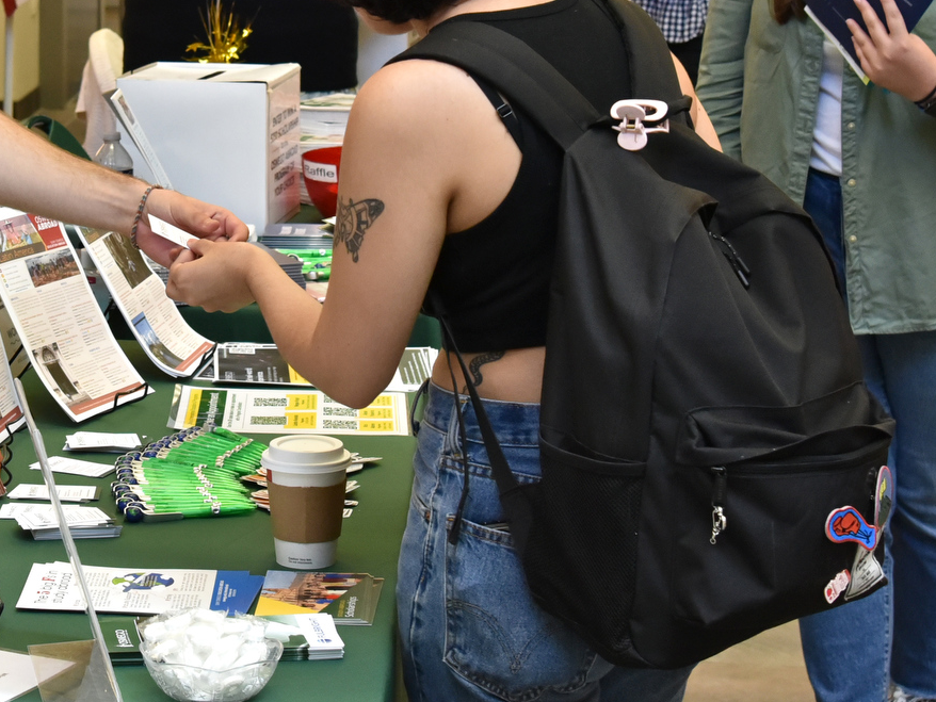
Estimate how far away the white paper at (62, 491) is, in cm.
228.9
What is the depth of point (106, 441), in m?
2.490
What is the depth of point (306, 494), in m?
2.029
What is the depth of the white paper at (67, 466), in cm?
238.7
